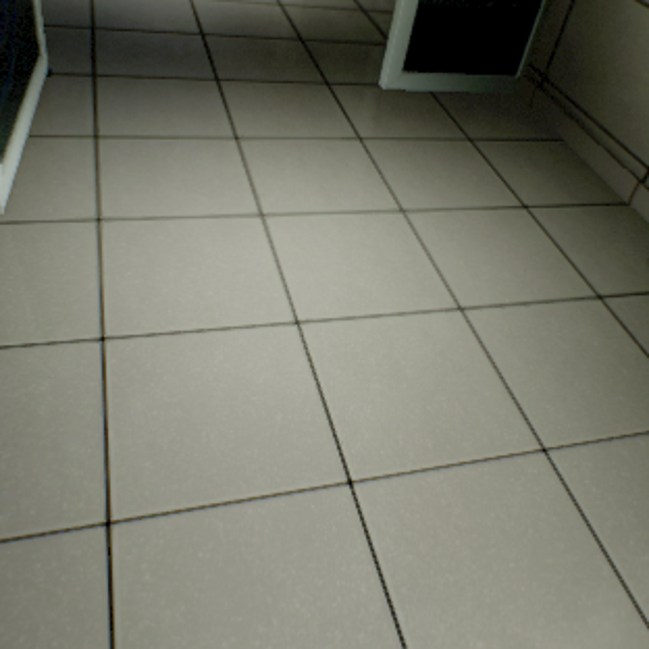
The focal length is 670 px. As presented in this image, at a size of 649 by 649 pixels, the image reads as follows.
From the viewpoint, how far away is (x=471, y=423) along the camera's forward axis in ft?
5.46

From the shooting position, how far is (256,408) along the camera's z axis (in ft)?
5.25

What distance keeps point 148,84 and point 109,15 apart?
75cm

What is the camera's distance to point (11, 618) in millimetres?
1207

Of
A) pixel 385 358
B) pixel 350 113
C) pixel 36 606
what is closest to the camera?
pixel 36 606

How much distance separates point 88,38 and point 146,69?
0.38 metres

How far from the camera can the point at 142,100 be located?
2580mm

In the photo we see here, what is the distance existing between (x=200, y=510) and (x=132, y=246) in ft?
2.87

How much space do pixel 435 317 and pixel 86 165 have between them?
126 cm

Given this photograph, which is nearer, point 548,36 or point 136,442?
point 136,442

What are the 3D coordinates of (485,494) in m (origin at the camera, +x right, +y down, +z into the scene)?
(0.36, 0.37, 1.53)

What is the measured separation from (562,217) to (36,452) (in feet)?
6.27

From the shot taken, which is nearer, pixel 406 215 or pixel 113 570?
pixel 113 570

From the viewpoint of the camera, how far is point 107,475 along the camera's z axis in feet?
4.67

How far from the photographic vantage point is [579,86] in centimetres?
280

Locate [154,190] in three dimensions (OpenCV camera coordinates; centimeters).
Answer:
(-55, -45, 216)

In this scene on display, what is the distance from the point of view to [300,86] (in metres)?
2.90

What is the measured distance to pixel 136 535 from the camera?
1341 mm

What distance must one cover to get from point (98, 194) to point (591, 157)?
1.98 m

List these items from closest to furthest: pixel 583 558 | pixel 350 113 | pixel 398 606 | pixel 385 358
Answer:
pixel 398 606 < pixel 583 558 < pixel 385 358 < pixel 350 113

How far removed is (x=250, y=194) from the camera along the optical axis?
7.32 feet

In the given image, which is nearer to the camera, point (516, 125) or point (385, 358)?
point (385, 358)

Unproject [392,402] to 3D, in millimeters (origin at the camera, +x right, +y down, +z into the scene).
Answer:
(171, 186, 1673)
